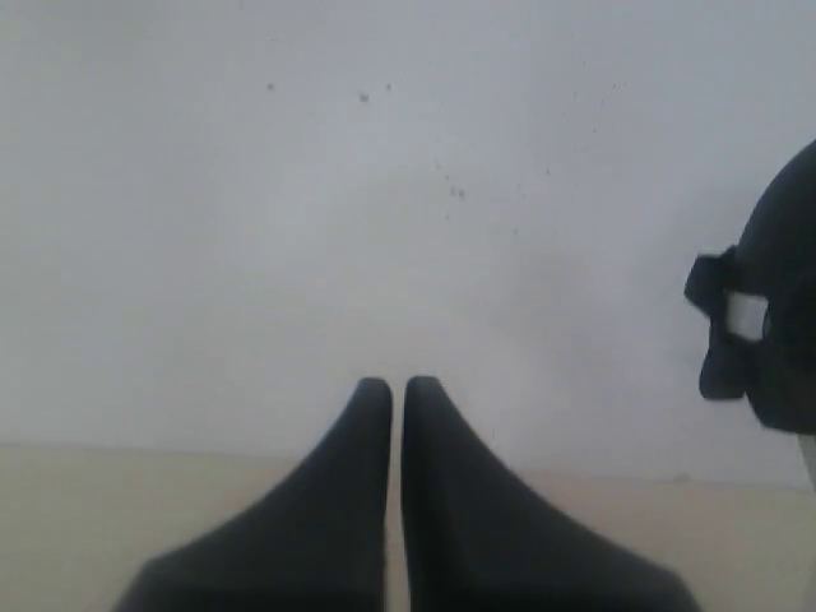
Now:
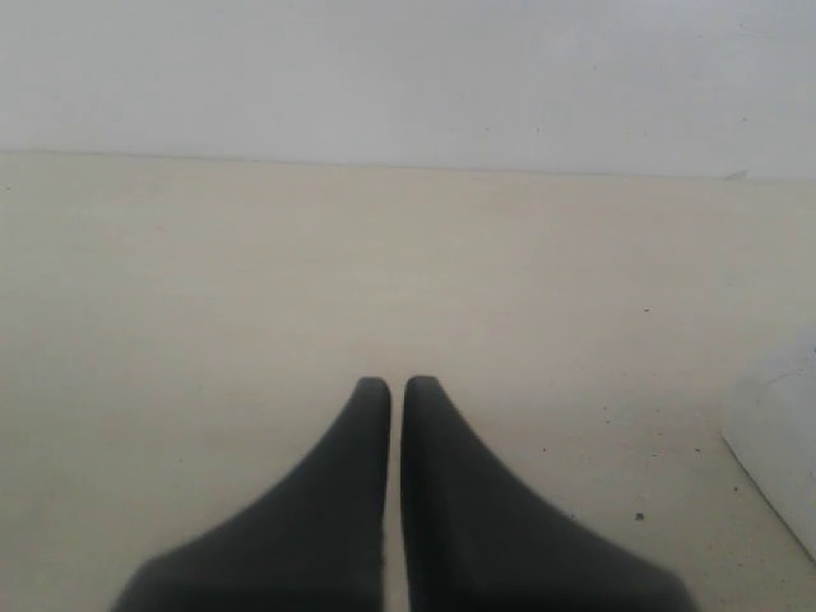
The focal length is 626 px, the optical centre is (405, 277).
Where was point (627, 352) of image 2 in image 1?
out of view
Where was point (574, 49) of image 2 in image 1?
[523, 373]
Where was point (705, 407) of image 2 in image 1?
out of view
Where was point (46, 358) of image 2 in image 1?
out of view
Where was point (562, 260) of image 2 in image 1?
hidden
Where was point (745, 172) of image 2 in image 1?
[692, 484]
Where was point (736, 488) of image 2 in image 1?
out of view
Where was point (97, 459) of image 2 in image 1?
out of view
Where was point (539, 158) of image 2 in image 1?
hidden
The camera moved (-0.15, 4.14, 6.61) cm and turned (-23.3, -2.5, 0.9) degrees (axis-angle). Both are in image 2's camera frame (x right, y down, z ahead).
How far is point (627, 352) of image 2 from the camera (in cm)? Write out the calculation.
Same point in image 1: out of view, so can't triangulate
Estimated depth ≈ 43.0 cm
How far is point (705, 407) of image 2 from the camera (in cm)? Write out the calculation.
Same point in image 1: out of view, so can't triangulate
Estimated depth ≈ 38.8 cm
